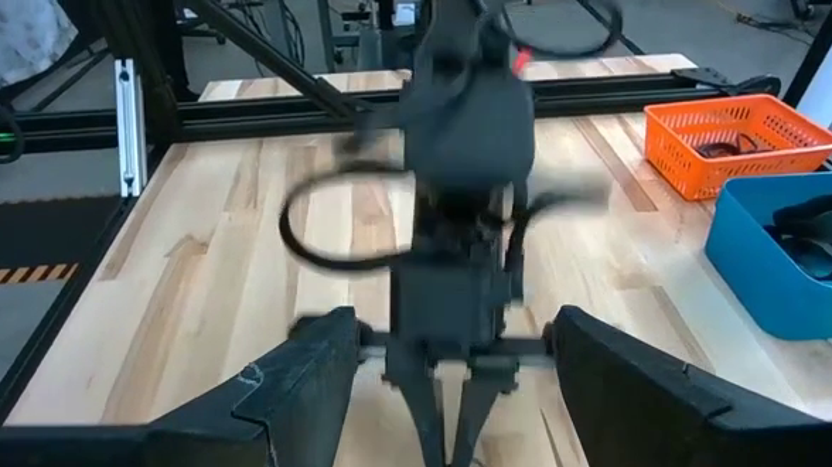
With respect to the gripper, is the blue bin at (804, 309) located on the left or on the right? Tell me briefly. Hmm, right.
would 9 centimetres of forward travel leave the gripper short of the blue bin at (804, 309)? Yes
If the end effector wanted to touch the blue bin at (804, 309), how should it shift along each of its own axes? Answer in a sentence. It's 25.3 centimetres right, 9.1 centimetres down and 18.3 centimetres forward.
